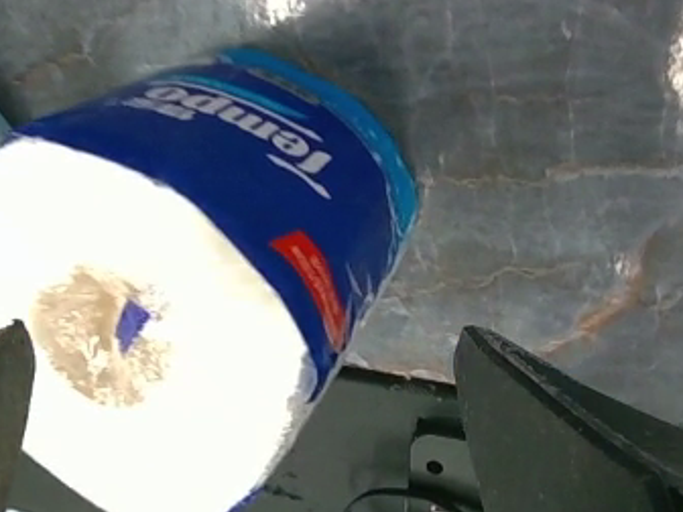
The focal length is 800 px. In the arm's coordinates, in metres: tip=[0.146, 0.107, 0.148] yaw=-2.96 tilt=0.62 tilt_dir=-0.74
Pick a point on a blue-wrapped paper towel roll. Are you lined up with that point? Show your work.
Blue-wrapped paper towel roll: pixel (190, 232)
Going straight down, the gripper lands at: (309, 263)
Gap right in the picture ≈ -0.023 m
Gap up in the picture ≈ 0.010 m
Picture right, in the arm's axes = (cos(yaw), sin(yaw)) = (cos(-2.96), sin(-2.96)) = (-0.984, -0.181)
Picture up, in the arm's axes = (-sin(yaw), cos(yaw)) = (0.181, -0.984)
Move = gap right · picture right + gap up · picture up = -0.023 · (-0.984, -0.181) + 0.010 · (0.181, -0.984) = (0.024, -0.006) m
New position = tip + move = (0.146, 0.107) + (0.024, -0.006) = (0.170, 0.101) m
Length of the move = √(0.024² + (-0.006)²) = 0.025 m
Lined up (within 0.02 m)? 0.025 ≥ 0.02, so no
